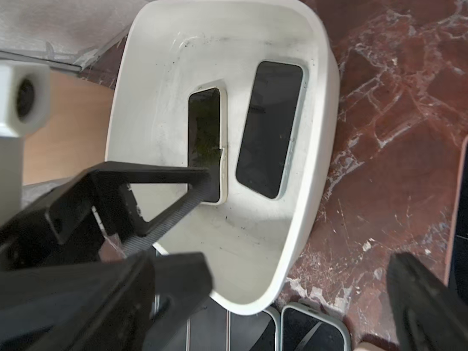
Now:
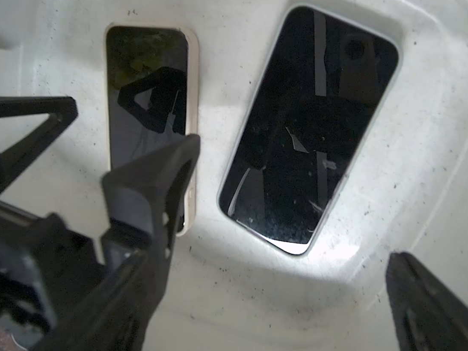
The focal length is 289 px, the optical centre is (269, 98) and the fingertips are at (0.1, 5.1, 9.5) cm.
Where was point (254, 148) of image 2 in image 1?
[249, 140]
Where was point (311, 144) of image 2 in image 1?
[273, 129]
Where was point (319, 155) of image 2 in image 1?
[277, 134]
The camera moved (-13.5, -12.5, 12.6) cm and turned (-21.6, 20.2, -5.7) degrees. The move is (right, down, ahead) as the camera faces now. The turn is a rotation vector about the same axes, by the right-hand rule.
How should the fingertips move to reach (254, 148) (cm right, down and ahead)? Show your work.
In image 1: (249, 140)
Lens distortion: small
Corrected for the turn = (249, 140) rotated by (21.6, -20.2, 5.7) degrees = (138, 19)
Parallax in y = 19 − 148 = -129 px
Pixels from centre = 19 − 98 = -79 px
Depth = (focal length × move down − pixels from centre × move ahead) ÷ parallax = (289 × (-12.5) − (-79) × 12.6) ÷ (-129) = (-3612.5 − (-995.4)) ÷ (-129) = -2617.1 ÷ (-129) = 20.3 cm
Right of the camera ≈ -1.0 cm
Down from the camera ≈ 3.3 cm
From the fingertips = (right, down, depth) − fingertips = (-1.0, 3.3, 20.3) − (0.1, 5.1, 9.5) = (-1.1, -1.8, 10.8) cm
Between the fingers? no
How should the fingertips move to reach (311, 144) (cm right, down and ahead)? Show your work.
In image 1: (273, 129)
Lens distortion: small
Corrected for the turn = (273, 129) rotated by (21.6, -20.2, 5.7) degrees = (167, 10)
Parallax in x = 167 − 311 = -144 px
Pixels from centre = 167 − 269 = -102 px
Depth = (focal length × move right − pixels from centre × move ahead) ÷ parallax = (289 × (-13.5) − (-102) × 12.6) ÷ (-144) = (-3901.5 − (-1285.2)) ÷ (-144) = -2616.3 ÷ (-144) = 18.2 cm
Right of the camera ≈ 2.6 cm
Down from the camera ≈ 2.7 cm
From the fingertips = (right, down, depth) − fingertips = (2.6, 2.7, 18.2) − (0.1, 5.1, 9.5) = (2.5, -2.4, 8.7) cm
Between the fingers? no
